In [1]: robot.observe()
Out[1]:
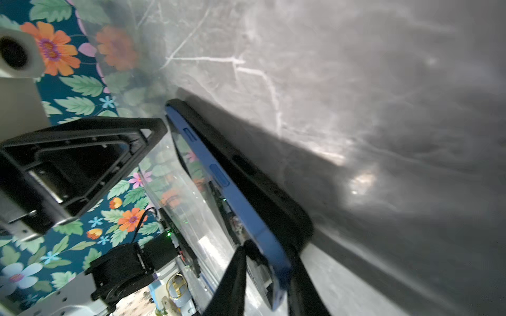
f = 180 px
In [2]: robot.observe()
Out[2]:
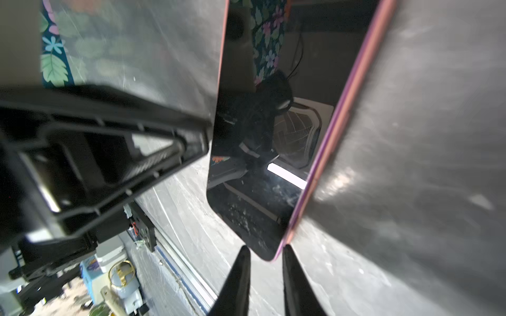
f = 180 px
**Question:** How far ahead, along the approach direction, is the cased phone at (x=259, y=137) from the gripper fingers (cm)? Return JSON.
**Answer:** {"estimate_cm": 3}

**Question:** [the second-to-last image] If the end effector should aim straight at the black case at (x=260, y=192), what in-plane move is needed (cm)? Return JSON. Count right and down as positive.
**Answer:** {"right_cm": 0, "down_cm": -3}

